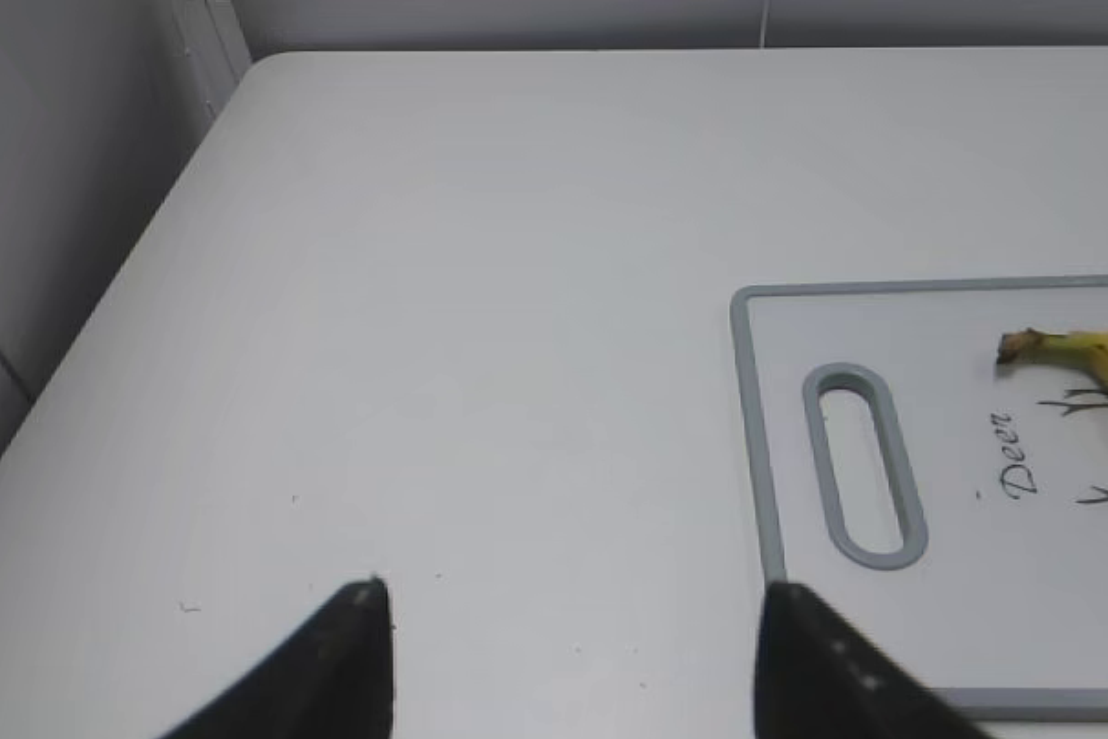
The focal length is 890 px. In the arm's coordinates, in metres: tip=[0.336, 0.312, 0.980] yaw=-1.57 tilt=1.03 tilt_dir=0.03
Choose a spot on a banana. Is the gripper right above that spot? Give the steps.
Banana: pixel (1085, 357)
Going straight down, the gripper lands: below the image
Offset right in the image ≈ 0.231 m
Offset up in the image ≈ 0.233 m
Image right, in the arm's axes = (cos(yaw), sin(yaw)) = (cos(-1.57), sin(-1.57)) = (0.001, -1.000)
Image up, in the arm's axes = (-sin(yaw), cos(yaw)) = (1.000, 0.001)
Move = offset right × image right + offset up × image up = 0.231 × (0.001, -1.000) + 0.233 × (1.000, 0.001) = (0.233, -0.231) m
Goal = tip + move = (0.336, 0.312) + (0.233, -0.231) = (0.569, 0.081) m
Distance to move = √(0.233² + (-0.231)²) = 0.328 m
Lined up (within 0.02 m)? 0.328 ≥ 0.02, so no
